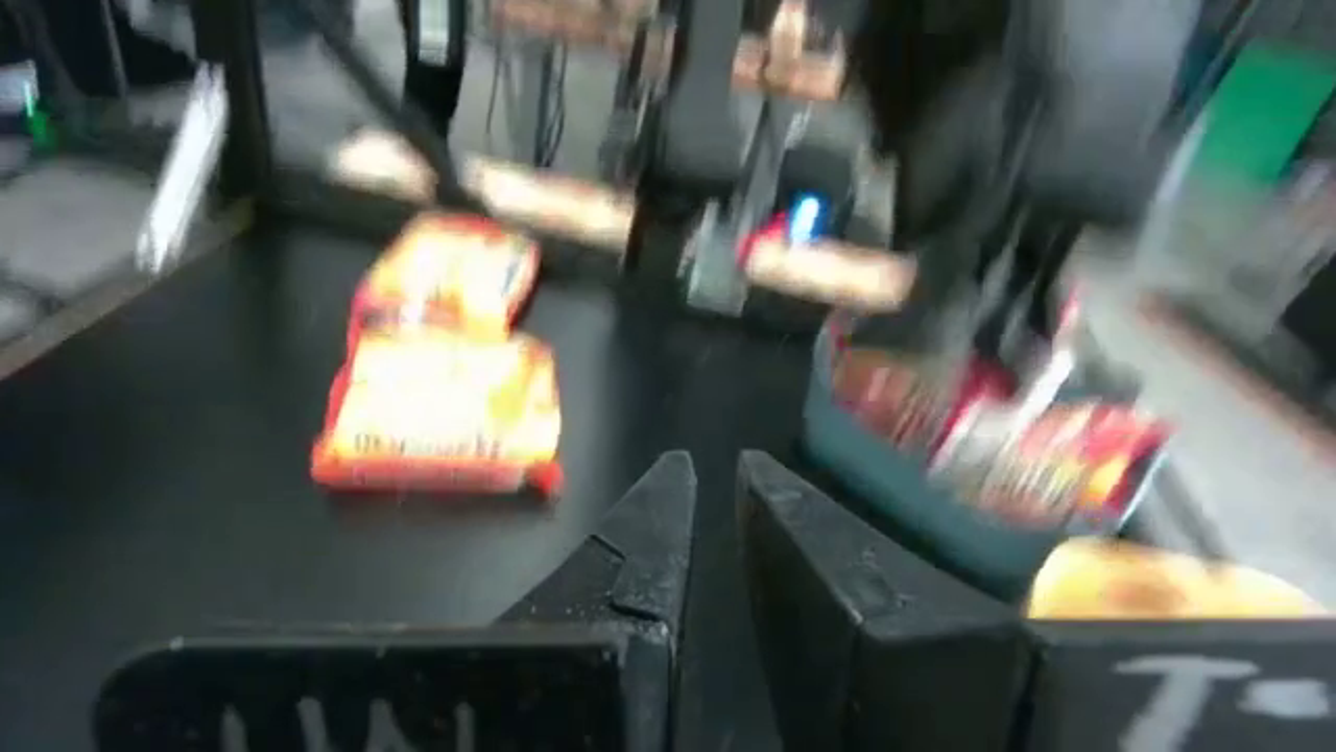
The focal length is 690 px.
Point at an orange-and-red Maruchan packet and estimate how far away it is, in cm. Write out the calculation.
Location: (443, 418)
Edges: (327, 407), (557, 413)
Span in the image = sqrt((557 - 327)^2 + (413 - 407)^2) = 230 px
Physical span ≈ 12.7 cm
Distance = focal length * physical span / span in the image = 690 * 12.7 / 230 = 38.1 cm
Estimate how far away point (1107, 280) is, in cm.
299.0
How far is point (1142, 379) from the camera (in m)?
2.345
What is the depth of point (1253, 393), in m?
2.406
